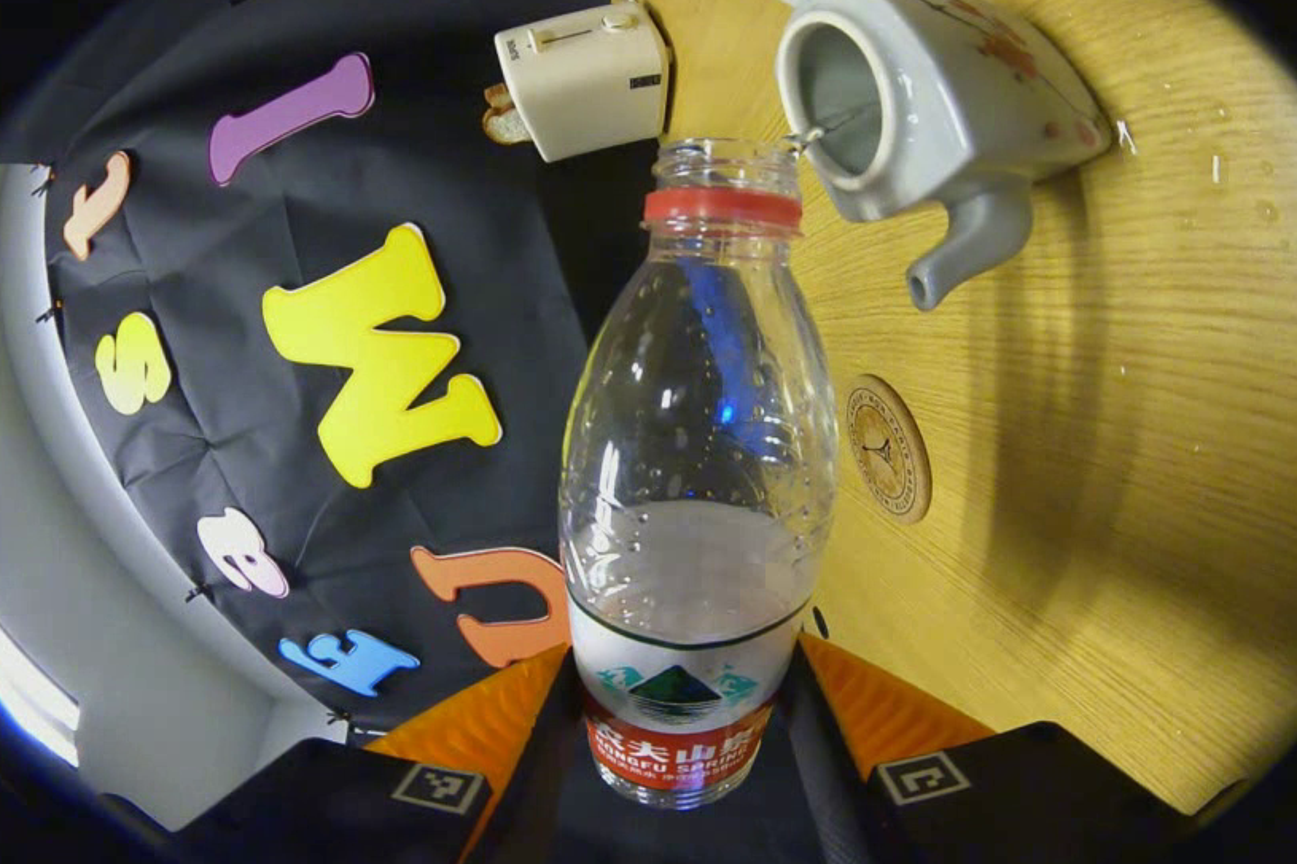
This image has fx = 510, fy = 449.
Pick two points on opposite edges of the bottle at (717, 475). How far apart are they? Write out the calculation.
Physical size ≈ 5.3 cm
Opposite edges: (564, 467), (832, 481)
Apparent size = sqrt((832 - 564)^2 + (481 - 467)^2) = 268 px
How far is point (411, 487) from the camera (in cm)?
64.8
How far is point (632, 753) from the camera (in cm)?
11.3
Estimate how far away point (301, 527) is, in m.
0.665
